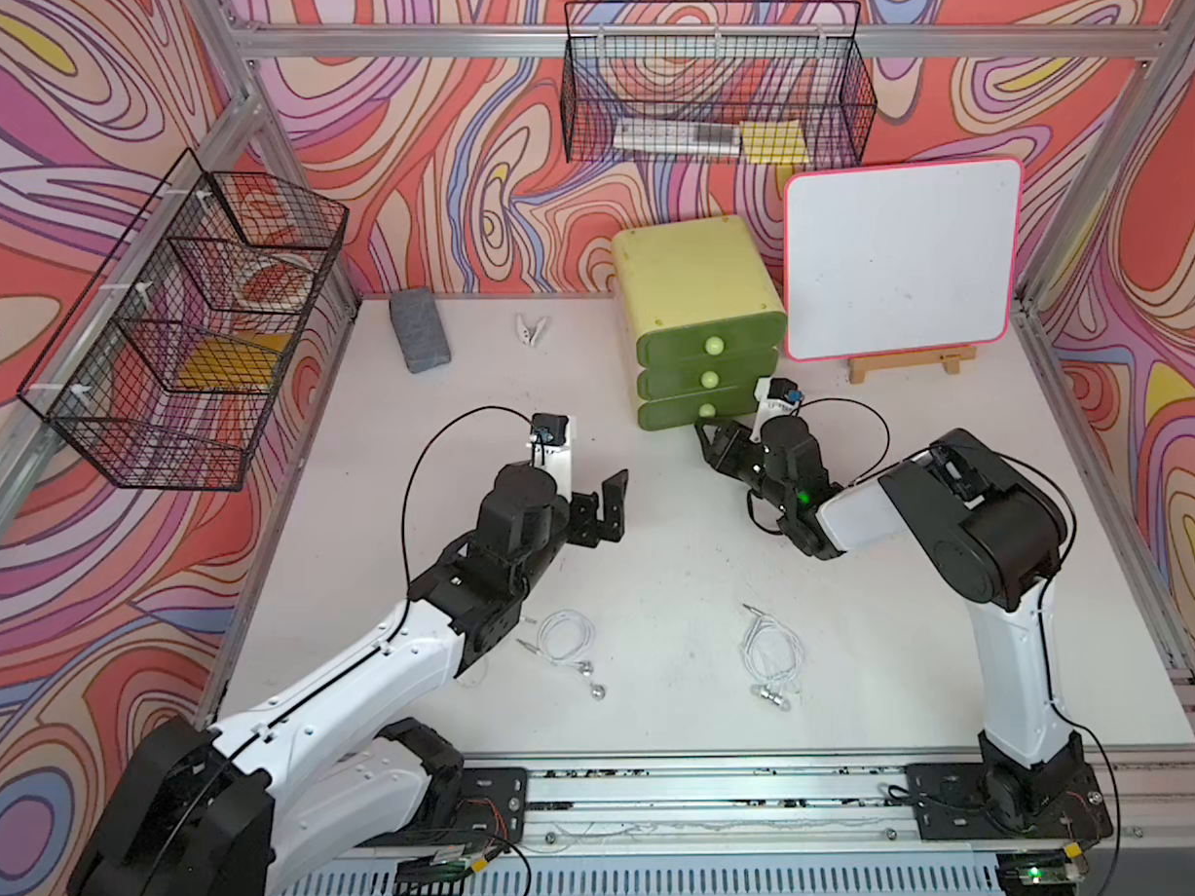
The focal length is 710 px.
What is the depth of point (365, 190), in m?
1.096
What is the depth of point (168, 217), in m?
0.773
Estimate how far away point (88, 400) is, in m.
0.652
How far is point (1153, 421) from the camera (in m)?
0.967
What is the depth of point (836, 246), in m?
1.000
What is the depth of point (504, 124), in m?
1.016
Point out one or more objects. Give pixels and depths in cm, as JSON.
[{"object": "top green drawer", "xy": [720, 338], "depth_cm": 90.5}, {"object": "wooden easel stand", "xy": [952, 359], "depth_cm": 108.6}, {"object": "white clip", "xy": [528, 334], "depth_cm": 114.3}, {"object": "aluminium base rail", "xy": [612, 834], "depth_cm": 73.7}, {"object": "pink framed whiteboard", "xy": [897, 266], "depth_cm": 103.4}, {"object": "yellow green drawer cabinet", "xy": [699, 294], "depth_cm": 93.0}]
